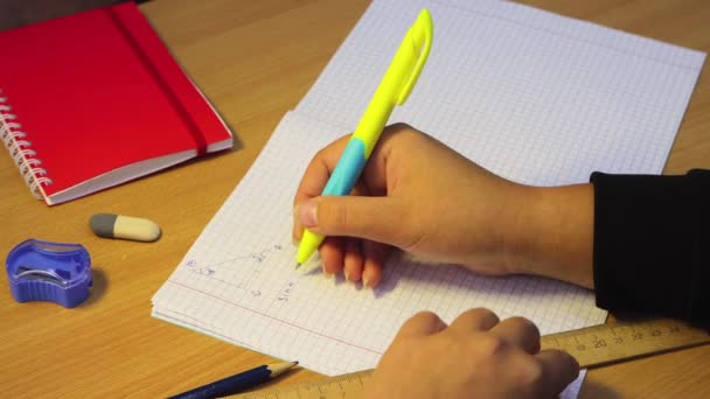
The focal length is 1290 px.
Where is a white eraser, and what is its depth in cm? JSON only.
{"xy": [124, 228], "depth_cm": 61.6}
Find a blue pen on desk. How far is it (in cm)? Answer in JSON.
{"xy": [376, 117], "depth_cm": 60.6}
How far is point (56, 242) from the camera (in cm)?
61.7
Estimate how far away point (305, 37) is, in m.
0.737
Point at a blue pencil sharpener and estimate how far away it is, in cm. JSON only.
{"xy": [49, 272], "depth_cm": 59.1}
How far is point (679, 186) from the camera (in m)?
0.601
